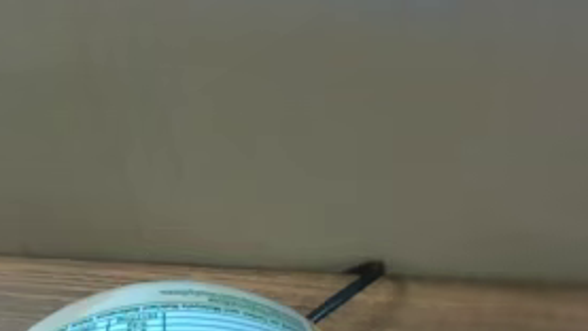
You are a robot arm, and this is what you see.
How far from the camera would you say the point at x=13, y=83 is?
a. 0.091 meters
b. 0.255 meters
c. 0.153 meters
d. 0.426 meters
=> b.
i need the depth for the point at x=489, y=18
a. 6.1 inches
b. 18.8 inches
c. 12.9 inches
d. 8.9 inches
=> d.
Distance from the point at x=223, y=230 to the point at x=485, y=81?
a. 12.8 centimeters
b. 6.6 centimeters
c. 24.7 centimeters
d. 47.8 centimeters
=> a.
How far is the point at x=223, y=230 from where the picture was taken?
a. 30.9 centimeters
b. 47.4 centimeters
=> a.
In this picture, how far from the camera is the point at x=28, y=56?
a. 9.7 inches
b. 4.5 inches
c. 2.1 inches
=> a.
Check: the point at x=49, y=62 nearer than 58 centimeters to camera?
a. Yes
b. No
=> a.
